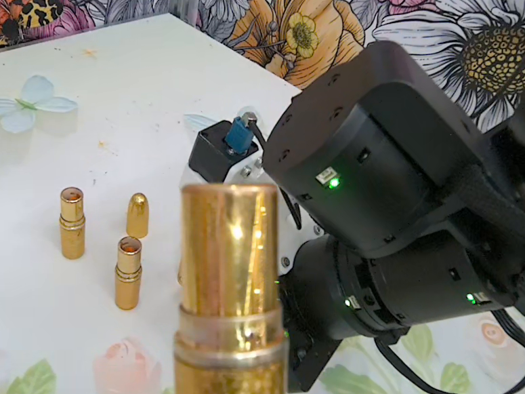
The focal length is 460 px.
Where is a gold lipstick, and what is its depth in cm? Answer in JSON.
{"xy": [229, 345], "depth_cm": 7.0}
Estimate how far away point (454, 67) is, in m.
0.599
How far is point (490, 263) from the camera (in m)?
0.189
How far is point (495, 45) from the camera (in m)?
0.559
